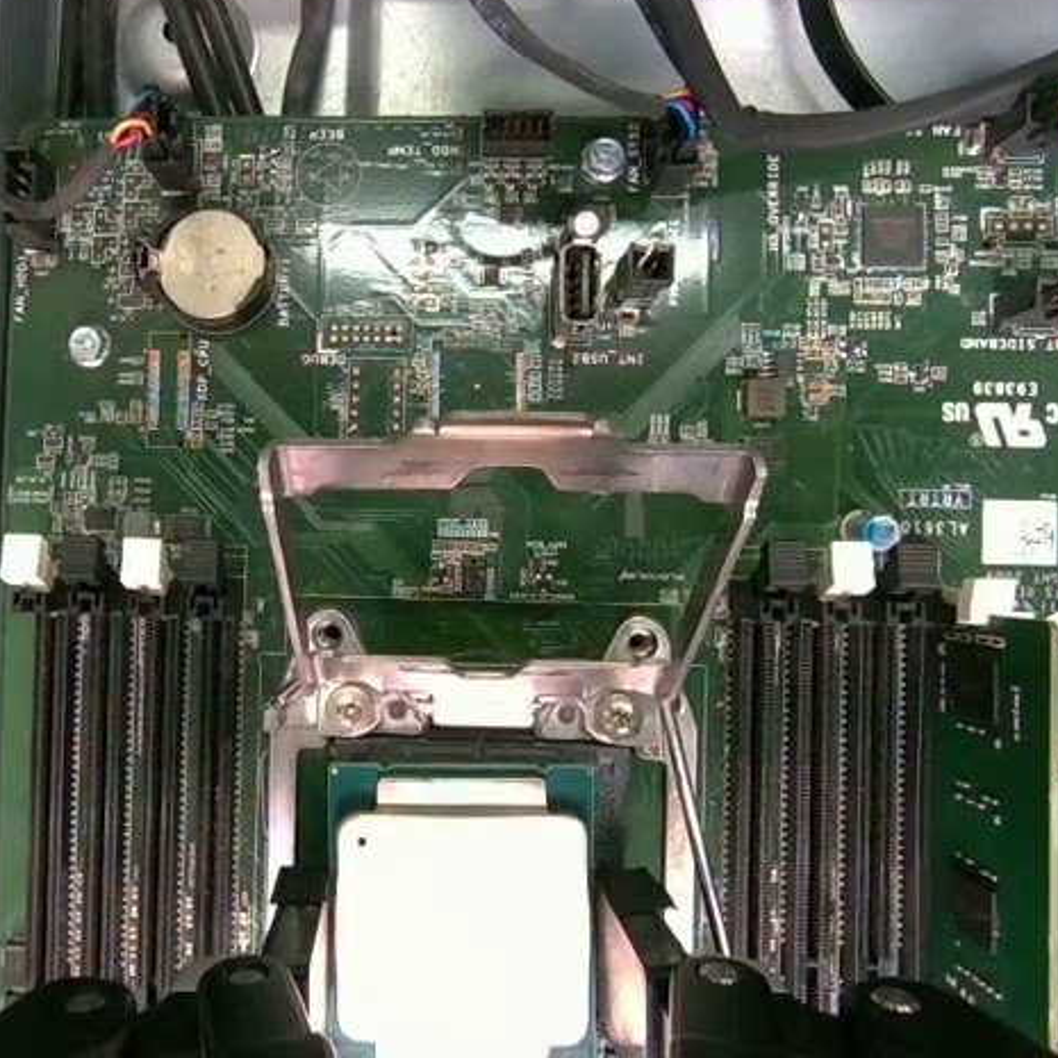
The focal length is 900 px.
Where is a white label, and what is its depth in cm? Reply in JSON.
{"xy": [1020, 529], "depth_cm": 15.8}
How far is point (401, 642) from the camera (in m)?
0.16
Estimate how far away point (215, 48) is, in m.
0.18
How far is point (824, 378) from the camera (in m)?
0.16
